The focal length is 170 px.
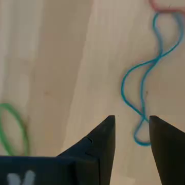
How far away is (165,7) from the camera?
14.0 centimetres

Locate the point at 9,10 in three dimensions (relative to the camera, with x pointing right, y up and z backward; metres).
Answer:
(-0.082, 0.083, -0.177)

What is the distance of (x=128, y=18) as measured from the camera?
5.91 inches

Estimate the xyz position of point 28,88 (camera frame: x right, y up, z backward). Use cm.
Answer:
(-7.0, 0.4, -19.4)

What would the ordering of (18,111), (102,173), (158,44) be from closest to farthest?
(102,173)
(158,44)
(18,111)

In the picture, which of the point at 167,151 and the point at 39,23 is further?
the point at 39,23

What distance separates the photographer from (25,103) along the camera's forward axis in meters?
0.20

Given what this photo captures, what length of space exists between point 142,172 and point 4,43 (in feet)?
0.68

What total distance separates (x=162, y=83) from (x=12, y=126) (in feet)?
0.59

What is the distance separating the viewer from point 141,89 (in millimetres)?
163

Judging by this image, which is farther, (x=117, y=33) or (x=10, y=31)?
(x=10, y=31)

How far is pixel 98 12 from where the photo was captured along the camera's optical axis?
156 millimetres

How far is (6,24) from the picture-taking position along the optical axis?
0.18 metres

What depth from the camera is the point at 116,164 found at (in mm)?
190

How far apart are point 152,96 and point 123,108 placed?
0.03 metres

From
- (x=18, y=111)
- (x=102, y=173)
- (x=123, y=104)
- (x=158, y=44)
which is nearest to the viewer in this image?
(x=102, y=173)

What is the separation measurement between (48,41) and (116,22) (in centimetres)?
7.1

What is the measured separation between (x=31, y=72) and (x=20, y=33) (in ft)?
0.13

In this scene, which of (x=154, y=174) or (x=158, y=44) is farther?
(x=154, y=174)

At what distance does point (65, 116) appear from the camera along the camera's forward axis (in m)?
0.19

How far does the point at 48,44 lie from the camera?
0.577 feet

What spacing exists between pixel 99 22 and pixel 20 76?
10.4 centimetres

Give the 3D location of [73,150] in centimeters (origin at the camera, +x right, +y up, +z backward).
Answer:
(-0.7, -2.2, -6.3)
